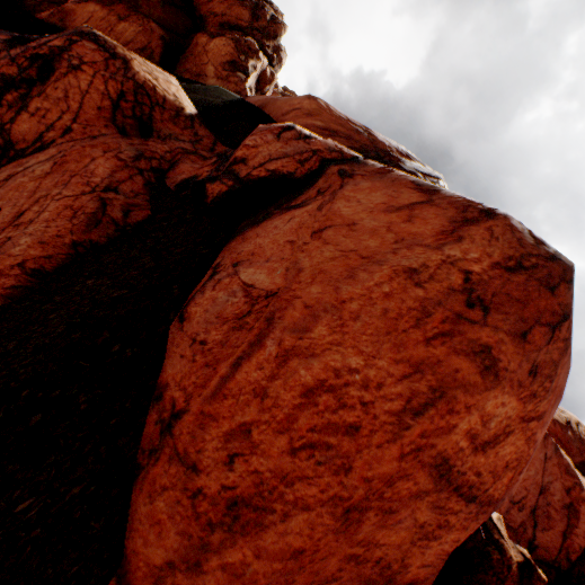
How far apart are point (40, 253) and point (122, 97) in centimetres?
373

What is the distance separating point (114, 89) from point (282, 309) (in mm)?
6043

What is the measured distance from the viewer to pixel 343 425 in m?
2.80

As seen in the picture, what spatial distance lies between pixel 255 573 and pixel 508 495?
9.22 feet

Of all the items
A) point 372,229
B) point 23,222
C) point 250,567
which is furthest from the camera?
point 23,222

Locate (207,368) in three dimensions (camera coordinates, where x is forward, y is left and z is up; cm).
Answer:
(342, 80, -72)

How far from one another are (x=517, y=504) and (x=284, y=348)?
35.0 m

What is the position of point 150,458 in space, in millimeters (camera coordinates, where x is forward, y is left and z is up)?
(3369, 1330, -1561)

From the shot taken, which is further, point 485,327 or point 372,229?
point 372,229

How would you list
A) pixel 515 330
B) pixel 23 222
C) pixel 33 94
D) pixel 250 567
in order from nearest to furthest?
pixel 250 567, pixel 515 330, pixel 23 222, pixel 33 94

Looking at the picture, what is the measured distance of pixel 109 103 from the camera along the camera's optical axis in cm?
679

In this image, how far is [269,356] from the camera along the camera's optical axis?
10.3 ft

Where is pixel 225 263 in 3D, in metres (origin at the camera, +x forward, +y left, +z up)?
(4.61, 0.83, 0.36)

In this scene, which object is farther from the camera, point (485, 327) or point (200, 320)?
point (200, 320)

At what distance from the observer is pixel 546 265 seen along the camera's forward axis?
302cm

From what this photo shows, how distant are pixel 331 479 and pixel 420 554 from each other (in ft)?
4.59

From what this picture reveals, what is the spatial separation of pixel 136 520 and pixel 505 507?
33873mm

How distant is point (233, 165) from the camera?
5.74m

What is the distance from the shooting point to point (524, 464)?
11.6 ft

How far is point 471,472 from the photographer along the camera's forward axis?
3.19 metres

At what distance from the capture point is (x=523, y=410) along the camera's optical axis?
3.21m

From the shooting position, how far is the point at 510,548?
395 centimetres
